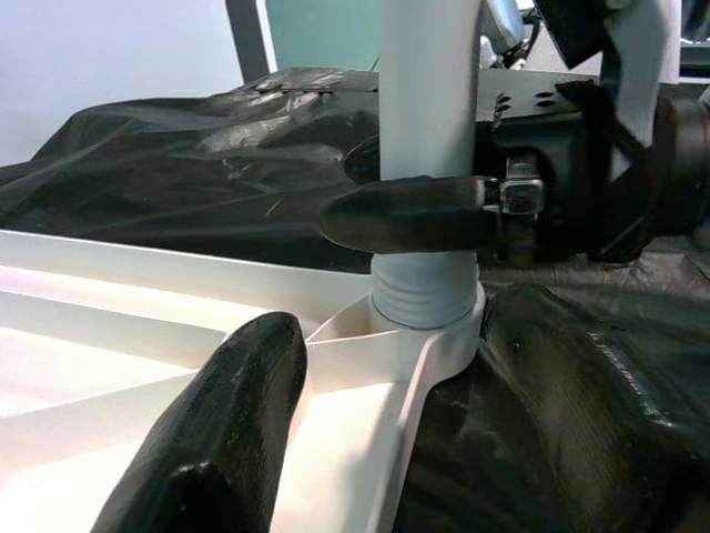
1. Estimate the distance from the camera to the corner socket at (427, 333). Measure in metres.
0.186
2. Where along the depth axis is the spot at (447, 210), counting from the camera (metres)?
0.144
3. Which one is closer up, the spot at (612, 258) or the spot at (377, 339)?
spot at (612, 258)
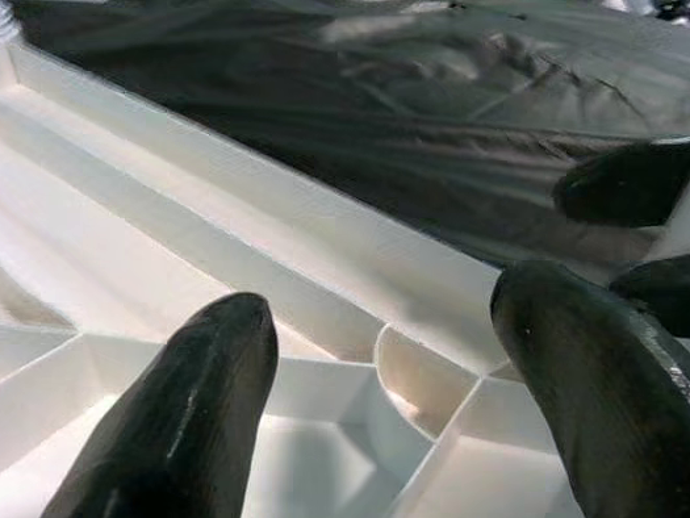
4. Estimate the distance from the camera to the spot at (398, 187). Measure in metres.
0.283
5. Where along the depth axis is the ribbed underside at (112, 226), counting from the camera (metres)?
0.222
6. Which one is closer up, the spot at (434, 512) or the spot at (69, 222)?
spot at (434, 512)
